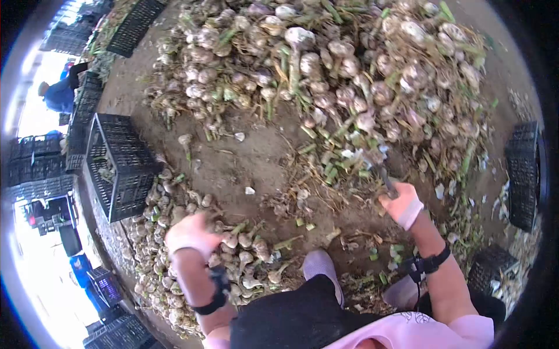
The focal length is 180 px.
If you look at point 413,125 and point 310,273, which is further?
point 310,273

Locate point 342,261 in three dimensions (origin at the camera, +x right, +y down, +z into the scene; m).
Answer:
(0.194, 0.258, 0.461)

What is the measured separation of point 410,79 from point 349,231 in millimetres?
409

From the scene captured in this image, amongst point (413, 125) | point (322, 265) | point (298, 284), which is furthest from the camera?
point (298, 284)

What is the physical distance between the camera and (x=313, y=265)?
0.459 m

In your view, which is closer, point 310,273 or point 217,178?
point 310,273

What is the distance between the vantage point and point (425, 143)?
36.8 cm

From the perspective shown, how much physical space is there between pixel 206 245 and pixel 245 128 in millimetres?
349

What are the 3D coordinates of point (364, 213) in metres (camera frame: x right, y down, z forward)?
(0.240, 0.107, 0.445)

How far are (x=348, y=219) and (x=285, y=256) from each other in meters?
0.227

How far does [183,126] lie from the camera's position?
586 millimetres

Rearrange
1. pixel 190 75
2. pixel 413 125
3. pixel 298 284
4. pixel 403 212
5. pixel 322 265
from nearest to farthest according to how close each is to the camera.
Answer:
pixel 403 212 → pixel 413 125 → pixel 190 75 → pixel 322 265 → pixel 298 284

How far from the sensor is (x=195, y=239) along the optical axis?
0.287 meters

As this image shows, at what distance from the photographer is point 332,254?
47.2 cm

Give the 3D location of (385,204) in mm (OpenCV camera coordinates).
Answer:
(216, 58, 306)

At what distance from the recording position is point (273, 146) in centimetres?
49.6

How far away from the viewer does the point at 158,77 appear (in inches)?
16.27

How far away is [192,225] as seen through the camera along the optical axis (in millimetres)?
306

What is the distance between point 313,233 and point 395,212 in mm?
255

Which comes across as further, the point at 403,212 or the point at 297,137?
the point at 297,137

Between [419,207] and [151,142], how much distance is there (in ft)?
3.131

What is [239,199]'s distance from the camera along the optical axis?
541 millimetres

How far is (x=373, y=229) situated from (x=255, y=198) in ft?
1.186
